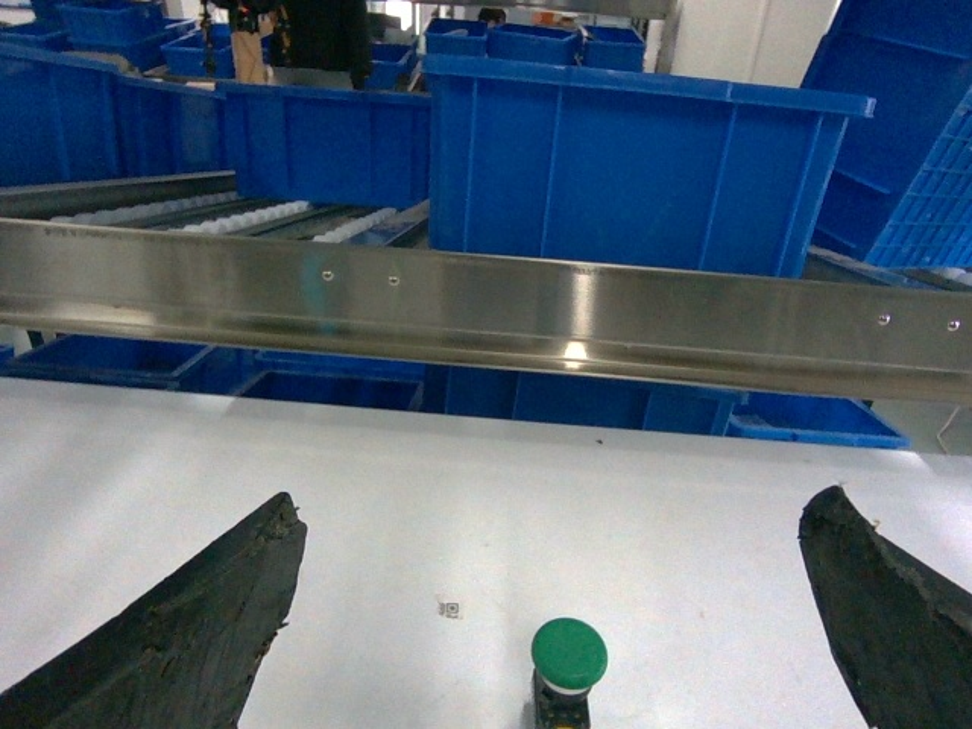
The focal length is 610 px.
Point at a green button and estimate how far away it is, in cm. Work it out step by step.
Pixel: (568, 649)
Opposite edges: (532, 654), (606, 654)
Size in the image = 606 - 532 = 74 px
Physical size: about 3.7 cm
Distance = focal length * physical size / size in the image = 610 * 3.7 / 74 = 30.5 cm
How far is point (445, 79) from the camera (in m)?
0.466
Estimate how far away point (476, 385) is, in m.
0.881
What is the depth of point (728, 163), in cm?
48.4
